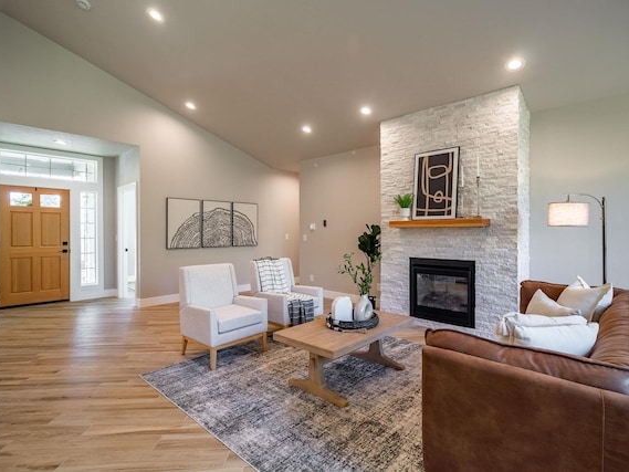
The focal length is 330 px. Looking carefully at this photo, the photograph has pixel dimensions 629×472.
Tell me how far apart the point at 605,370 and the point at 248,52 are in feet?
13.9

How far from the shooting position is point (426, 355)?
1.37 m

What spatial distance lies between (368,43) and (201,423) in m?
3.61

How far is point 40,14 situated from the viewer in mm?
4262

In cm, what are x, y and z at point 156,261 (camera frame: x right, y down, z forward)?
(-266, 43, 568)

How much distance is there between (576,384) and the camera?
3.35 feet

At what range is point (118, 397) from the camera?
8.40 ft

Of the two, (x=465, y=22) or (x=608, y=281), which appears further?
(x=608, y=281)

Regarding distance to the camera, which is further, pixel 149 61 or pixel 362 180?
pixel 362 180

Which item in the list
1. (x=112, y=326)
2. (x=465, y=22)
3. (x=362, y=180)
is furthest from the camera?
(x=362, y=180)

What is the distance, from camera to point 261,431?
6.80ft

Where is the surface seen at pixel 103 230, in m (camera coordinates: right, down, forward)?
(-3.91, -0.11, 6.29)

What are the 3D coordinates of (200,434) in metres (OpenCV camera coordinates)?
(-0.70, 1.24, 2.07)

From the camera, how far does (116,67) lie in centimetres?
496

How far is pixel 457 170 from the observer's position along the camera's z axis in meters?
3.90

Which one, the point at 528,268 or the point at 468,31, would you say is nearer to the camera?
the point at 468,31

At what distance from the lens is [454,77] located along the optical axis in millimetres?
3515

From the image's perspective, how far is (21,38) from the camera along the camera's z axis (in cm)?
451

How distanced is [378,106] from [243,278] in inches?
170

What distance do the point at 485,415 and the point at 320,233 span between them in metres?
5.22

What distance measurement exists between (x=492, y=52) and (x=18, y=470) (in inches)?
181

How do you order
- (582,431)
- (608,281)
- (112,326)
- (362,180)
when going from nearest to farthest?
1. (582,431)
2. (608,281)
3. (112,326)
4. (362,180)

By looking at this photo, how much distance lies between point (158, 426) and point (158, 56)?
438 cm
